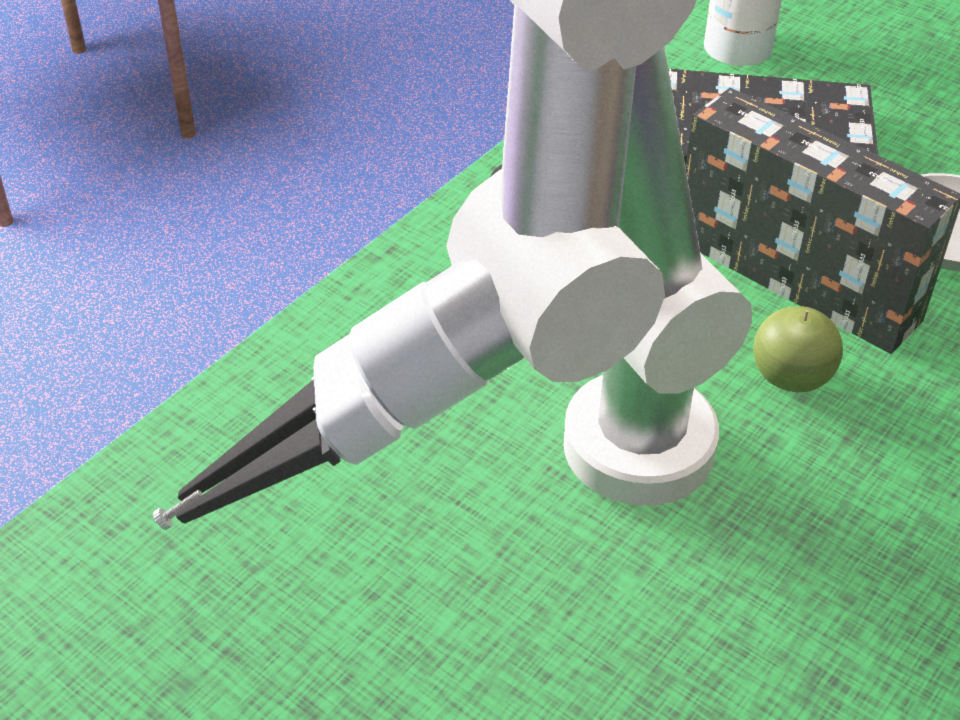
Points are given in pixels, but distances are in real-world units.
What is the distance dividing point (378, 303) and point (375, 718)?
1.381 feet

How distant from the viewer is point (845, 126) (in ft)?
4.62

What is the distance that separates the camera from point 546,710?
0.98m

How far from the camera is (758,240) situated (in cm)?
125.9

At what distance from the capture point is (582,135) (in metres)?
0.79

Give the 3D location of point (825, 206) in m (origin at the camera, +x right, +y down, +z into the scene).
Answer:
(0.291, -0.129, 1.185)

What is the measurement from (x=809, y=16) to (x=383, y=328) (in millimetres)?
959

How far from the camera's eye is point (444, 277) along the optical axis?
2.787ft

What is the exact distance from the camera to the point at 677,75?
1.47 meters

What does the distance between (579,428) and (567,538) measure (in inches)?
3.55

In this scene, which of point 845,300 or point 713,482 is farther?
point 845,300

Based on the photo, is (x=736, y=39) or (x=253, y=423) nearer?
(x=253, y=423)

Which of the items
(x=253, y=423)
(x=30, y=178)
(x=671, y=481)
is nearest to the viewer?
(x=671, y=481)

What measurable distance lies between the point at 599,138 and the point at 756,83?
2.366 ft

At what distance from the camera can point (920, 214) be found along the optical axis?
3.727ft

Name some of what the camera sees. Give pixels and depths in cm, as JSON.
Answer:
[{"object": "bolt", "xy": [167, 516], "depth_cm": 91.3}]

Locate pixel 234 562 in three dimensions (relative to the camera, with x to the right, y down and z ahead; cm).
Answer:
(-18.6, 15.3, 106.3)

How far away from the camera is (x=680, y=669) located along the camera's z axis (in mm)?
1001
